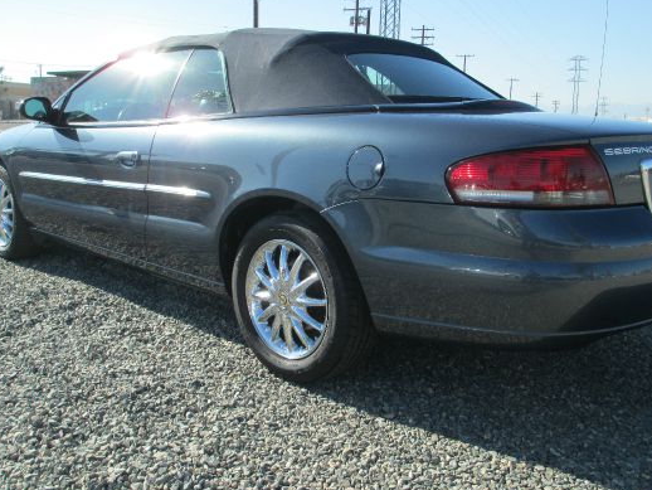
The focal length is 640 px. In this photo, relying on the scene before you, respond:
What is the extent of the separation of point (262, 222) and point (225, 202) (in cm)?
23

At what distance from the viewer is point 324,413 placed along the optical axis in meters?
2.48

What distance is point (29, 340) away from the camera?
3.18 metres

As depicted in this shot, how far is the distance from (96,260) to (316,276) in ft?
9.07

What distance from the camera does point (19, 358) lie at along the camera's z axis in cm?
297

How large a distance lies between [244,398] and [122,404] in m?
0.46

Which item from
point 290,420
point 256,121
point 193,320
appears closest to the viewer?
point 290,420

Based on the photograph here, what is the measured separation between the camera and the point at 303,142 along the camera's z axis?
2.60 metres

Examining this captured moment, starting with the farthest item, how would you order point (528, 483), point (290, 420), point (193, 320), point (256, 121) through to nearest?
1. point (193, 320)
2. point (256, 121)
3. point (290, 420)
4. point (528, 483)

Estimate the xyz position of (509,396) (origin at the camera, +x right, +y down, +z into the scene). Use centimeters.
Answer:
(75, 62, 263)

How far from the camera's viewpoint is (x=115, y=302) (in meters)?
3.79

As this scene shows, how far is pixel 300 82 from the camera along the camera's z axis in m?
2.88

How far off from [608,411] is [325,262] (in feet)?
4.08

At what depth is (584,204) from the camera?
2.09m

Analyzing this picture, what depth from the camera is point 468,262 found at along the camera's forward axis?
7.01 feet

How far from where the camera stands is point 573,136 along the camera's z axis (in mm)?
2114

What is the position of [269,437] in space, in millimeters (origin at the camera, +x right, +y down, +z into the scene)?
(-196, 675, 2290)

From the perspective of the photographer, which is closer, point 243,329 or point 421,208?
point 421,208

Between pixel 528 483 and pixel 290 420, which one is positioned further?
pixel 290 420

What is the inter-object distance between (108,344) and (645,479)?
2.35 meters

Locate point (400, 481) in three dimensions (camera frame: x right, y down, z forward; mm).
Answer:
(234, 738, 2024)

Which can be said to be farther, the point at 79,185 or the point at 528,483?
the point at 79,185

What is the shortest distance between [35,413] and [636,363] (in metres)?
2.57
